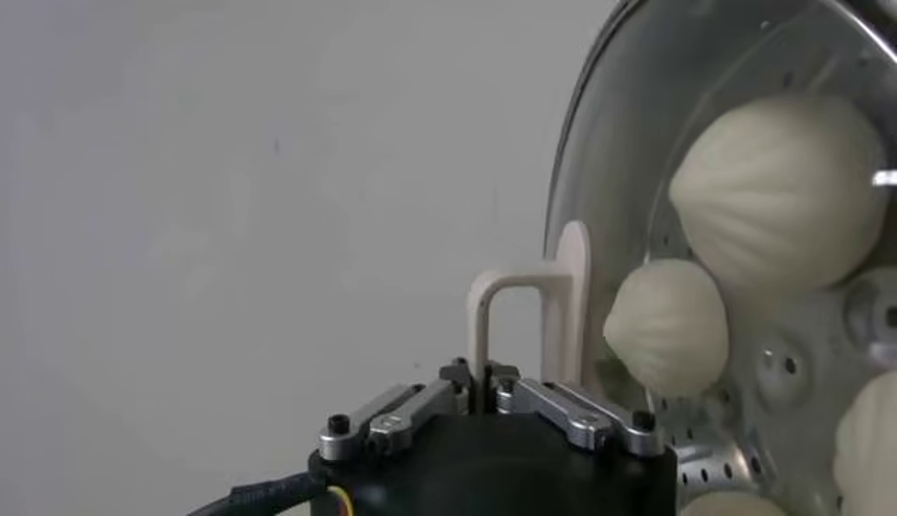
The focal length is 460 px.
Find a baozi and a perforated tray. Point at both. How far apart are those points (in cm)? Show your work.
Baozi: at (781, 189), depth ≈ 15.8 cm
Perforated tray: at (785, 372), depth ≈ 20.6 cm
Gap across the image ≈ 8.3 cm
Depth gap = 20.6 − 15.8 = 4.8 cm
Straight-line distance = √(gap across the image² + depth gap²) = √(8.3² + 4.8²) = 9.6 cm
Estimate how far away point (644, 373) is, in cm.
25.4
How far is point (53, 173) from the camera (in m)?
0.46
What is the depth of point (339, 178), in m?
0.47
